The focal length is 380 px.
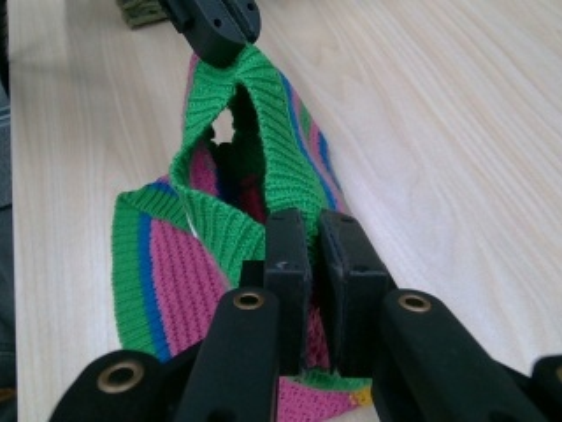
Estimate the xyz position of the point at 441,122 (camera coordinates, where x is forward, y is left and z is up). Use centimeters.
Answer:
(26.3, -11.0, 6.1)

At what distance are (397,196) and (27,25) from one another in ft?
1.193

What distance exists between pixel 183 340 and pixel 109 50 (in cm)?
25.8

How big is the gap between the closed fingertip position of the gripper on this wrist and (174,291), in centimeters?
11.8

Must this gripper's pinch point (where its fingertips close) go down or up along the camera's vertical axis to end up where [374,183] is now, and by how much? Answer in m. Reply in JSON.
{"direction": "up", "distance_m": 0.024}

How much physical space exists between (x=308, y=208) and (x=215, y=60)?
0.074 m

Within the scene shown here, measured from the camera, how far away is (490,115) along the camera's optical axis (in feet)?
0.866

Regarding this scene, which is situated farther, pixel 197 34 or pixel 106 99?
pixel 106 99

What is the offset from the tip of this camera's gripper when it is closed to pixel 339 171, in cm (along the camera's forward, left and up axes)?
(13.5, -3.2, 3.2)

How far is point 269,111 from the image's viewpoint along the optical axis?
12.0 cm

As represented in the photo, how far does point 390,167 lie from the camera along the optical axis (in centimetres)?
24.7

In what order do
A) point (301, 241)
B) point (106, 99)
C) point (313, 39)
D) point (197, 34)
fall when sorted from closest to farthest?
1. point (301, 241)
2. point (197, 34)
3. point (106, 99)
4. point (313, 39)

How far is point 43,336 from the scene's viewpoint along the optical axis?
20.4 cm

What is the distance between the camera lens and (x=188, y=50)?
31.3cm

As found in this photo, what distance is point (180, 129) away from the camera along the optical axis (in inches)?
10.72

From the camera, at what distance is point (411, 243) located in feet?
0.726

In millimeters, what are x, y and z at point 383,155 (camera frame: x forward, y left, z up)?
(252, -67, 36)

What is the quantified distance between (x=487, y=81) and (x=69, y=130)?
30.8cm

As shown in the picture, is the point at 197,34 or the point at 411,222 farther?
the point at 411,222

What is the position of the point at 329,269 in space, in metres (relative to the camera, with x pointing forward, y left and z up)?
(0.082, -0.010, -0.013)

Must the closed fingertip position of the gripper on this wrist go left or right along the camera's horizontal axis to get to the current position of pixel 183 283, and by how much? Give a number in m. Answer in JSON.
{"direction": "left", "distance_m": 0.059}

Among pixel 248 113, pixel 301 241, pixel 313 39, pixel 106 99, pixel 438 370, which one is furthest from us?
pixel 313 39

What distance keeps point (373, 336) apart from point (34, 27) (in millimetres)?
412

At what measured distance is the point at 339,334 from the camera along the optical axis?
0.250ft

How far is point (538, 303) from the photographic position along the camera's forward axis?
202 mm

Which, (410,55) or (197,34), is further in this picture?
(410,55)
